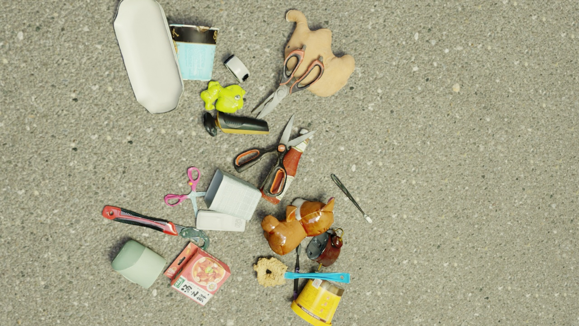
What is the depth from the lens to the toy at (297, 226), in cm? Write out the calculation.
Opposite edges: (265, 238), (334, 198)
Real size across the view ≈ 20.5 cm
Size in pixels = √((334 − 265)² + (238 − 198)²) = 80 px
Focal length ≈ 420 px
Distance = focal length × real size ÷ size in pixels = 420 × 20.5 ÷ 80 = 107.6 cm
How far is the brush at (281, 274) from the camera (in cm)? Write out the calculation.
Opposite edges: (257, 278), (350, 274)
Real size across the view ≈ 24.1 cm
Size in pixels = √((350 − 257)² + (278 − 274)²) = 93 px
Distance = focal length × real size ÷ size in pixels = 420 × 24.1 ÷ 93 = 108.8 cm
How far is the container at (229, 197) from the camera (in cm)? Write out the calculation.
Opposite edges: (208, 186), (255, 208)
Real size across the view ≈ 12.8 cm
Size in pixels = √((255 − 208)² + (208 − 186)²) = 52 px
Distance = focal length × real size ÷ size in pixels = 420 × 12.8 ÷ 52 = 103.4 cm
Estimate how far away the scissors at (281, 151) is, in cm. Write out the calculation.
Opposite edges: (314, 130), (265, 195)
Real size across the view ≈ 20.3 cm
Size in pixels = √((314 − 265)² + (195 − 130)²) = 81 px
Distance = focal length × real size ÷ size in pixels = 420 × 20.3 ÷ 81 = 105.3 cm
